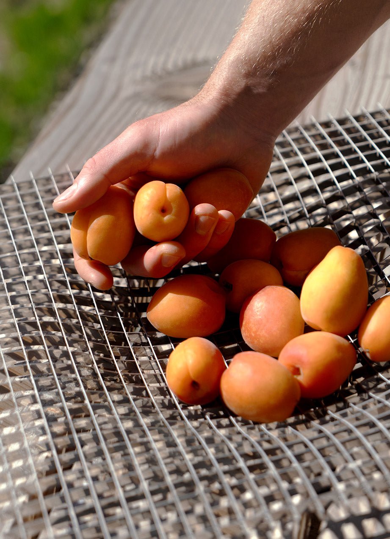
The span of the apricot located at <336, 292> from edge to edge is 0.041 metres.
Relative to the camera, the apricot located at <336, 292> sits at a depth of 0.533 metres.
